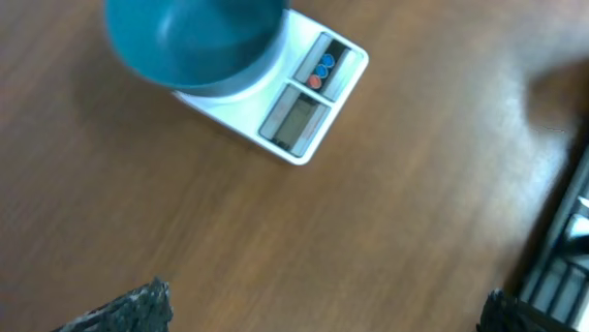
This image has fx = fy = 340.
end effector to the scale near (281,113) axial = 11.6 inches
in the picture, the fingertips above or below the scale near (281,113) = Below
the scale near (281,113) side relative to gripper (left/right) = Left
